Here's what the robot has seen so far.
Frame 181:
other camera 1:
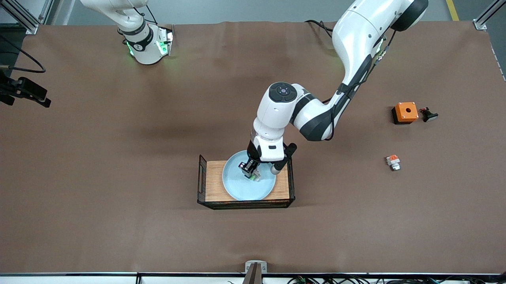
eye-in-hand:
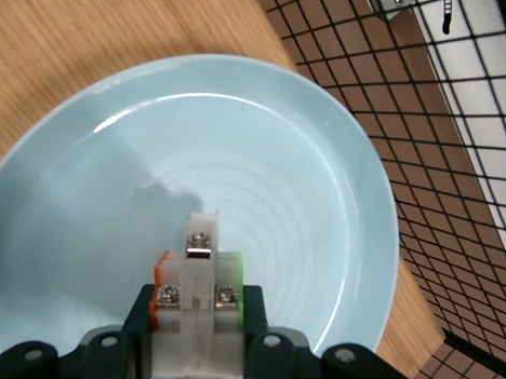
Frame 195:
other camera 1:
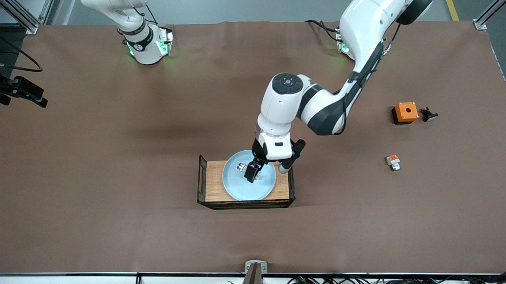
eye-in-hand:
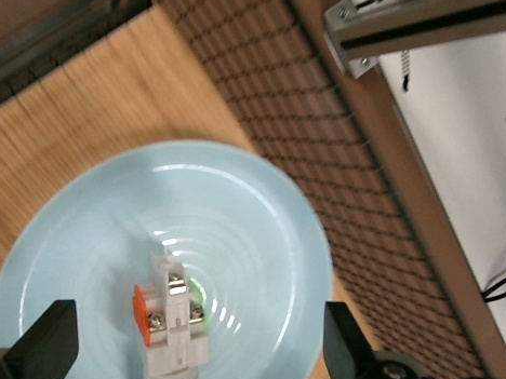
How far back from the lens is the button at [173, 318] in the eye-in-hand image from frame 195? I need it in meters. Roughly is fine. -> 0.20
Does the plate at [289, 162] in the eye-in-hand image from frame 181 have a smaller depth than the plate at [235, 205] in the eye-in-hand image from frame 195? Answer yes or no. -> Yes
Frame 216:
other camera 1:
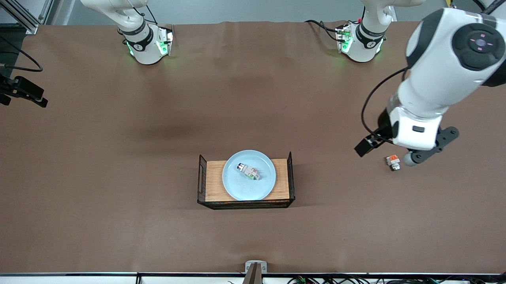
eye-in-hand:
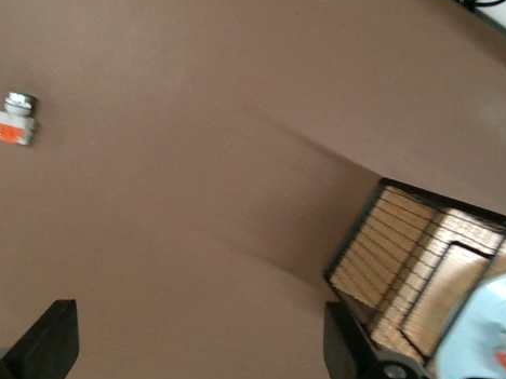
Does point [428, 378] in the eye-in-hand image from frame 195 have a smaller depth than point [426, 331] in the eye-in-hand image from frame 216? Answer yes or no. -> Yes
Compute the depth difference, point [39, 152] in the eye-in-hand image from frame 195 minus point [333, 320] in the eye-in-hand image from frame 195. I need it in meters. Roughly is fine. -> 0.05
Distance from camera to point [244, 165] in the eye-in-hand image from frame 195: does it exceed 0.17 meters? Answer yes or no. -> Yes
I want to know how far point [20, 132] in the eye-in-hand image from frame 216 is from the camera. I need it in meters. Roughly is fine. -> 0.50
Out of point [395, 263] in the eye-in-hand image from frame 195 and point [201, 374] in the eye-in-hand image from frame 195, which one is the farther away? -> point [201, 374] in the eye-in-hand image from frame 195
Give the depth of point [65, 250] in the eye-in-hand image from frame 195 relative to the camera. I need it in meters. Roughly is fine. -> 0.20
